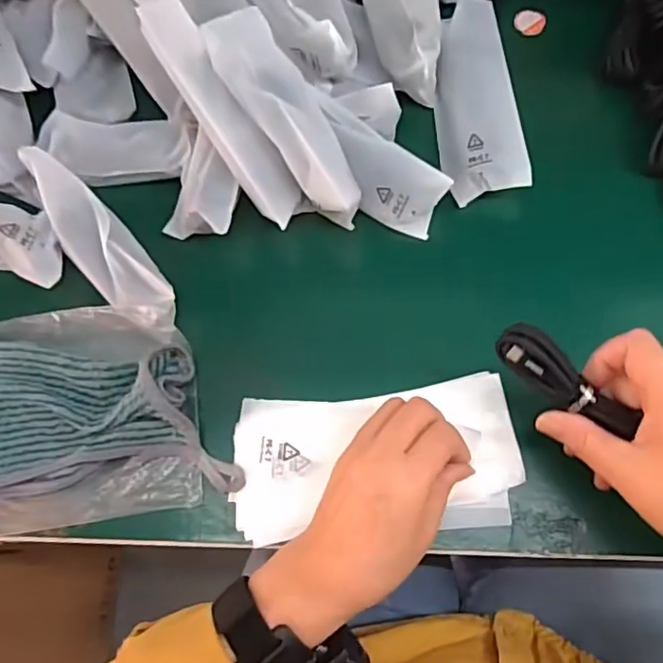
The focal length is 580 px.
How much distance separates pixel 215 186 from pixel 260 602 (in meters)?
0.27

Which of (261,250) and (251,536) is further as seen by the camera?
(261,250)

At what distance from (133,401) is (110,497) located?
0.07m

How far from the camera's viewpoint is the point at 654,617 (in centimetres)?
40.7

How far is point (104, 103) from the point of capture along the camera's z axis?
0.48 m

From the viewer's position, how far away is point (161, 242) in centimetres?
44.4

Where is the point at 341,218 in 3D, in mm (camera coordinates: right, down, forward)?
(9, -78, 426)

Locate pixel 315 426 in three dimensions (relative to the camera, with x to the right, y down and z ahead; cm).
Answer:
(-0.9, 6.4, 38.6)

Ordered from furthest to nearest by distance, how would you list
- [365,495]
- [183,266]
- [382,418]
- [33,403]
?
1. [183,266]
2. [33,403]
3. [382,418]
4. [365,495]

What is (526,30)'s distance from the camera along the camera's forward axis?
1.560 feet

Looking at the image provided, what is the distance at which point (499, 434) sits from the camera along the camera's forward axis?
36.2 cm

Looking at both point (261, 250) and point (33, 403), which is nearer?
point (33, 403)

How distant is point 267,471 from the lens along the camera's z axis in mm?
374

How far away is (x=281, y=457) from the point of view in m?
0.38

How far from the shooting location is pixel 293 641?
0.29 metres

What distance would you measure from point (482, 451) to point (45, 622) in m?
0.83

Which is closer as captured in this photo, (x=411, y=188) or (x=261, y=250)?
(x=411, y=188)

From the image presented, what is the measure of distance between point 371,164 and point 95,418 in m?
0.25

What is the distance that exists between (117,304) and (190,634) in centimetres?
22.0

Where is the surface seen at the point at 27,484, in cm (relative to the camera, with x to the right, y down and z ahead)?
(-19.4, 10.1, 39.1)

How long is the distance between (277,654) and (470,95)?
0.39 meters

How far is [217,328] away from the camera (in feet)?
1.52

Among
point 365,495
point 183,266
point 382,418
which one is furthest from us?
point 183,266
